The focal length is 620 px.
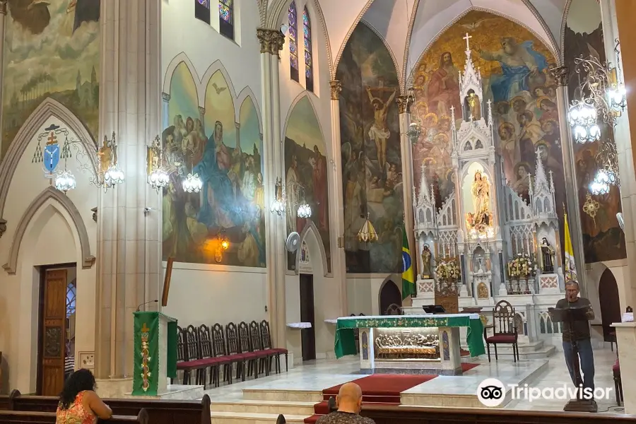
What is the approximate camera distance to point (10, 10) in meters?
12.7

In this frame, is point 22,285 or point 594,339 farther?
point 594,339

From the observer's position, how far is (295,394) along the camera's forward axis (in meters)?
10.1

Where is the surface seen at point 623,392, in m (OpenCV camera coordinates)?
(3.57, 2.11, 7.20)

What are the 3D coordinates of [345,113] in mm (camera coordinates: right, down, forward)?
(896, -3164, 19781)

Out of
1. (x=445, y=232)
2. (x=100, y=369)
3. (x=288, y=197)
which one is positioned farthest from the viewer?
(x=445, y=232)

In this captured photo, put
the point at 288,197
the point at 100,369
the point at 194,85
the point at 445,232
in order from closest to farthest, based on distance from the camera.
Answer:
1. the point at 100,369
2. the point at 194,85
3. the point at 288,197
4. the point at 445,232

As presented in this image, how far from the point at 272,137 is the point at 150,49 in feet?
15.7

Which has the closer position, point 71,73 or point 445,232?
point 71,73

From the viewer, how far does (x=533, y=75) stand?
20062 mm

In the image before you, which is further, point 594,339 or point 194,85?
point 594,339

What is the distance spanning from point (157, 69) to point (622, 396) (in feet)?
29.8

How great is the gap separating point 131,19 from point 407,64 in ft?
38.8

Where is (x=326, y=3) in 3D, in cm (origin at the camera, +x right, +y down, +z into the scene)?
(27, -639, 1886)

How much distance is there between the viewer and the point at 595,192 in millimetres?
15531

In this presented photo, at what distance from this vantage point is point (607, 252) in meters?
17.4

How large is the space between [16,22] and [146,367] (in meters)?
7.86

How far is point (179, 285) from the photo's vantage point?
12039mm

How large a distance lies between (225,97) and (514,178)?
10299mm

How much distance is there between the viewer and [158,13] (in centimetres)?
1154

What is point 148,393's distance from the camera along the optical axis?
920 cm

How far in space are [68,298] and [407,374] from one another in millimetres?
7770

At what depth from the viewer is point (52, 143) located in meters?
11.7
